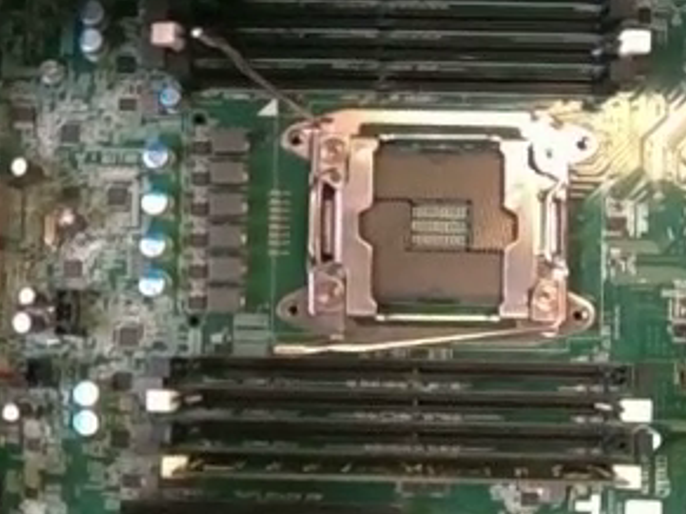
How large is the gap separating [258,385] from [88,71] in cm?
11.9

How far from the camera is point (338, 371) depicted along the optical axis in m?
0.30

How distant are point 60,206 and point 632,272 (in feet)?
0.62

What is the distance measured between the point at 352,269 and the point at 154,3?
11.2 centimetres

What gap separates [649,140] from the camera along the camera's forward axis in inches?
12.05

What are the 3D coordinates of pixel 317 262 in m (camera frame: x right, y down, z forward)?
(-0.008, 0.002, 0.302)

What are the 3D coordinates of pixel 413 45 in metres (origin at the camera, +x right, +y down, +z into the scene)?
(0.023, -0.069, 0.307)

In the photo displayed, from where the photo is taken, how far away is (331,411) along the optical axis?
11.85 inches

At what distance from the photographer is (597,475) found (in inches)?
11.51

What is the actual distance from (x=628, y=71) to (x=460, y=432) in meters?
0.13

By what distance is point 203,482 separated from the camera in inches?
11.87

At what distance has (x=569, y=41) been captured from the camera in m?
0.31

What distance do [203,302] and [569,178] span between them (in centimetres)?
12.7

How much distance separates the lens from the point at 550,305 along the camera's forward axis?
0.30 metres

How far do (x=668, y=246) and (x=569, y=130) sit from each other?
50 mm

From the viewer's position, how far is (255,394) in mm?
300

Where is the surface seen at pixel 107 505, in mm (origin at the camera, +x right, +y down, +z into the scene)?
(-78, 82, 303)

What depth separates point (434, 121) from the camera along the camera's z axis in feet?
1.01
